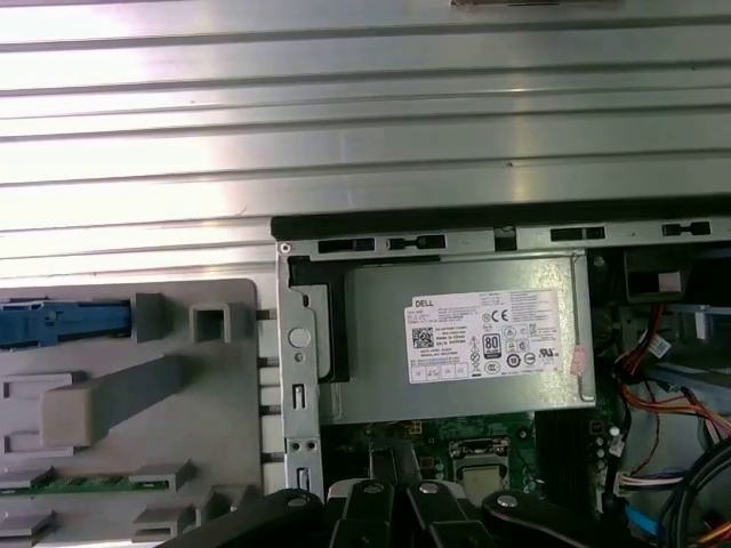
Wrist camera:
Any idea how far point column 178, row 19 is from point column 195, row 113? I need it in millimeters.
Going straight from point column 178, row 19 to point column 195, row 113 covers 83 mm.
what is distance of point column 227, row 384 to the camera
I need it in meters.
Relative to the camera, point column 227, row 384 sits at a depth of 0.370 m.
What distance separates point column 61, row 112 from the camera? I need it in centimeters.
In camera coordinates, point column 61, row 112 has a depth of 38.0 cm.
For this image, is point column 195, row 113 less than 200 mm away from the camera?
No
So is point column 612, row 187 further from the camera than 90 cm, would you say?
No
